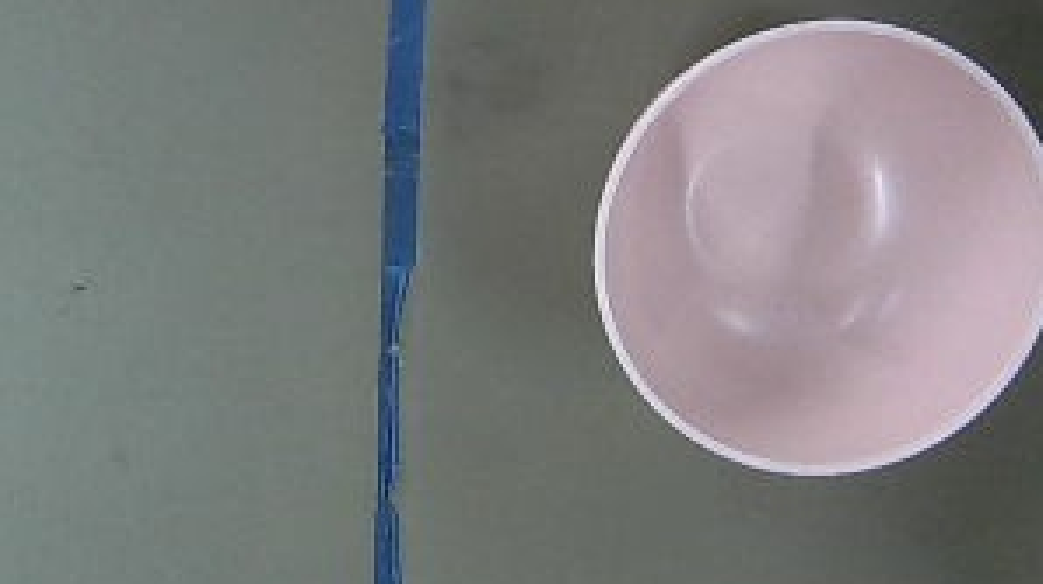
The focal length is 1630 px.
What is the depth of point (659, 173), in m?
0.46
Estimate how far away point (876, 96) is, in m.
0.44
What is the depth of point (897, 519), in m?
0.48
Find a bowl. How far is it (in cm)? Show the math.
Pixel: (834, 215)
Endpoints: (827, 22), (827, 473)
Span in pixels = 473 - 22 = 451 px
Physical span ~ 11.8 cm
Distance = focal length * physical span / span in pixels = 1630 * 11.8 / 451 = 42.6 cm
